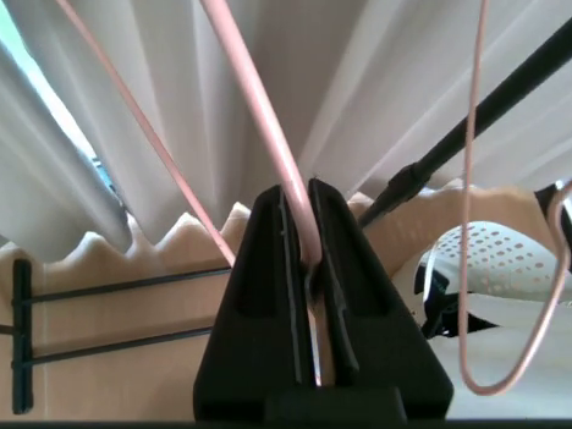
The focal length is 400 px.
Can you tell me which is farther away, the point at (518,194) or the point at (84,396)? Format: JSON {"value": "point at (518,194)"}
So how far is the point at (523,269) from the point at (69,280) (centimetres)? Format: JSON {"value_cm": 127.9}
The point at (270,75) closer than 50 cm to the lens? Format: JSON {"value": false}
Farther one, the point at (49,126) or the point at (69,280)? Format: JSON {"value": "point at (69,280)"}
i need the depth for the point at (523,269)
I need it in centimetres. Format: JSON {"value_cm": 112.4}
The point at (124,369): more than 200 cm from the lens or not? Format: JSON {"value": false}
